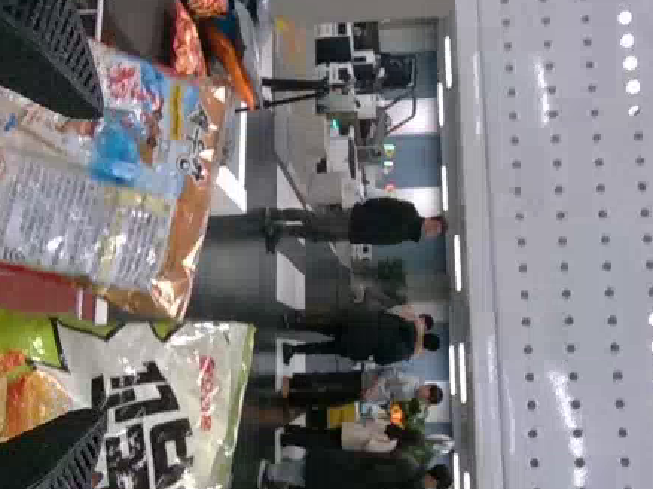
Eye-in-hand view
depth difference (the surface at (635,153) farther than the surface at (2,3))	24 cm
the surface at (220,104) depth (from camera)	40 cm
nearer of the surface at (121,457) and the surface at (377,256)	the surface at (121,457)
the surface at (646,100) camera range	36 cm
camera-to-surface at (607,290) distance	34 cm
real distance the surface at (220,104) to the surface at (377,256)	641 cm
